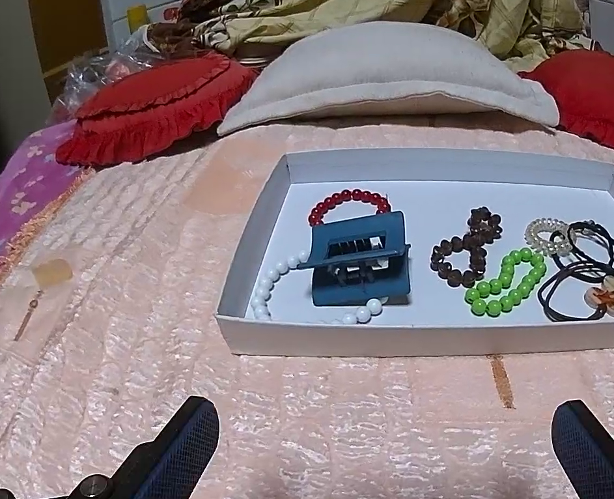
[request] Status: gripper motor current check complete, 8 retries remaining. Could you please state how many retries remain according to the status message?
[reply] There are 8 retries remaining.
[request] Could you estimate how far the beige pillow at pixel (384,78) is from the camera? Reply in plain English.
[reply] The beige pillow at pixel (384,78) is at a depth of 455 millimetres.
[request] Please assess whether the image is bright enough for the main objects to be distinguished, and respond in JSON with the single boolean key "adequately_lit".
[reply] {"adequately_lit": true}
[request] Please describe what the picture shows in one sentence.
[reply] The picture shows a shallow white box holding beaded bracelets, dark hair ties and a blue claw clip, resting on a pale pink bedspread with cushions behind it and two gripper fingers in the foreground.
